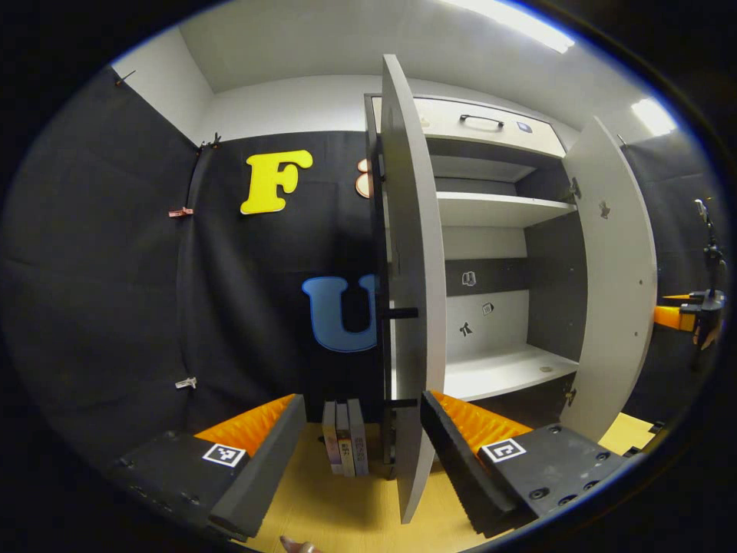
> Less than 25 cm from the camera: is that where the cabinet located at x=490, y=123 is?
no
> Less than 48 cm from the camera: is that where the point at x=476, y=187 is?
no
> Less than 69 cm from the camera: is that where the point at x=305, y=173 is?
no
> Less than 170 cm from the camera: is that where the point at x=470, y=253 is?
yes
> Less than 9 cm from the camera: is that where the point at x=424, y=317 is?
no
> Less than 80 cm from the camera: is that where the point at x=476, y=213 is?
yes
